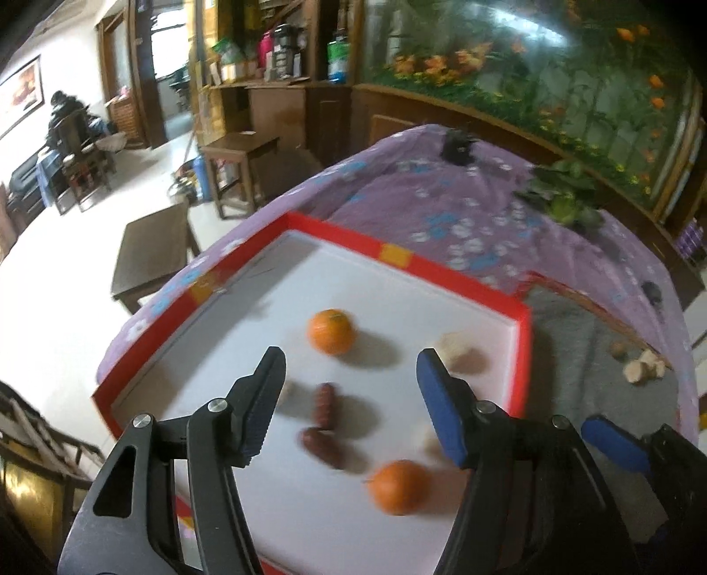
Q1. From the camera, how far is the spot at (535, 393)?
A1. 18.2 centimetres from the camera.

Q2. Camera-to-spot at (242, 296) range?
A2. 22.4 centimetres from the camera.

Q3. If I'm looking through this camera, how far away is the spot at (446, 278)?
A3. About 23.6 centimetres from the camera.

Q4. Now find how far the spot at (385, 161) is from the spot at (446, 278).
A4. About 27.3 centimetres.

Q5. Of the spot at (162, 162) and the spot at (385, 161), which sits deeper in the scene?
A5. The spot at (162, 162), it's more distant.

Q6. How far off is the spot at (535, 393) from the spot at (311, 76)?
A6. Looks like 164.7 centimetres.

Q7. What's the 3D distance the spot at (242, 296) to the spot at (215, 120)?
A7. 204.0 centimetres or so.

